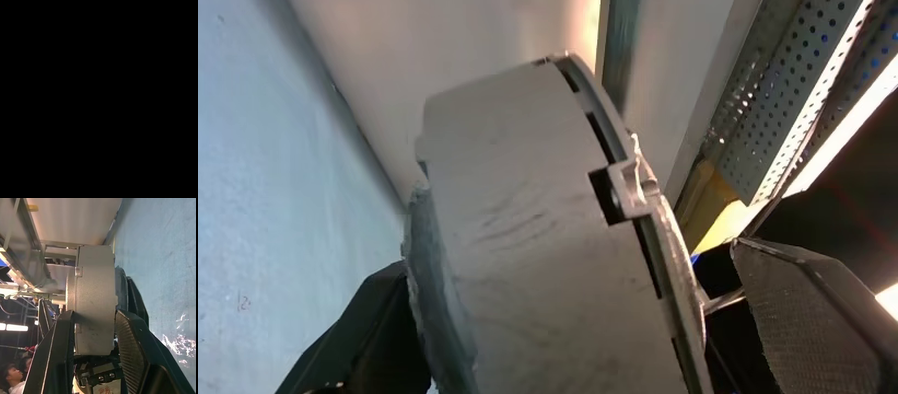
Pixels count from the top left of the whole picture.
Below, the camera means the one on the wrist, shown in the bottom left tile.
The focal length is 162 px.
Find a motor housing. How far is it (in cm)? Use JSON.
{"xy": [96, 300], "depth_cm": 10.0}
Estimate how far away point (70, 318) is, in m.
0.09
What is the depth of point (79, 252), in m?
0.12
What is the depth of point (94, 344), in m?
0.10
